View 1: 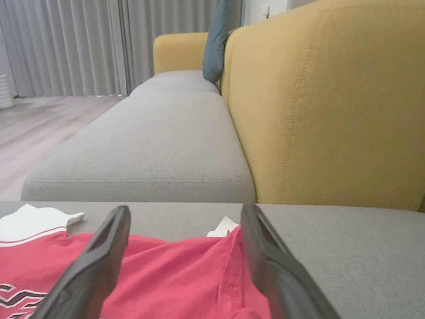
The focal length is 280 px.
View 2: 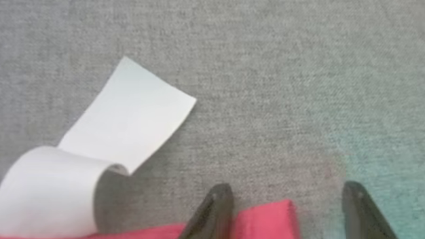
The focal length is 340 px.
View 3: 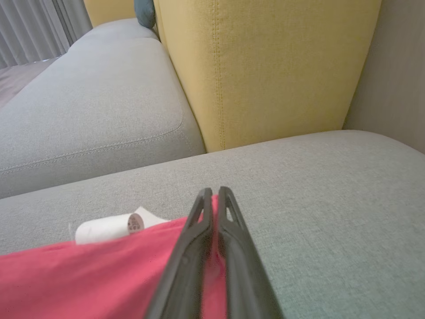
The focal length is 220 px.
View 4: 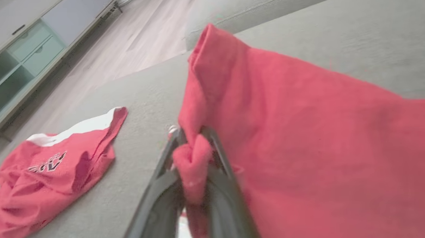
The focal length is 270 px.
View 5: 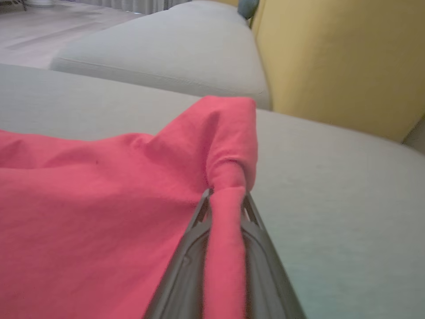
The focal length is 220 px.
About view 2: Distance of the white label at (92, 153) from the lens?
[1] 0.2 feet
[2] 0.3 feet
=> [2]
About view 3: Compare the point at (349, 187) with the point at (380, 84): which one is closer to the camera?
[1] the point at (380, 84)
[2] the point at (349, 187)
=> [2]
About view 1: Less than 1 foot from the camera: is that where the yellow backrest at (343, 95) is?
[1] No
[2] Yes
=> [1]
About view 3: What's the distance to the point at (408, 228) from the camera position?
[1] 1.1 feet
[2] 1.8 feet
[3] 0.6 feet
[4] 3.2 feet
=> [3]
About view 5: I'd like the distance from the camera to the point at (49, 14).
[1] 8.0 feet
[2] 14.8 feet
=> [1]
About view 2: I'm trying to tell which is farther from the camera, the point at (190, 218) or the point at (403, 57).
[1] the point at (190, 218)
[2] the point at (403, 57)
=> [2]
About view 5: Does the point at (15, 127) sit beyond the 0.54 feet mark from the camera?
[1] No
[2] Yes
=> [2]
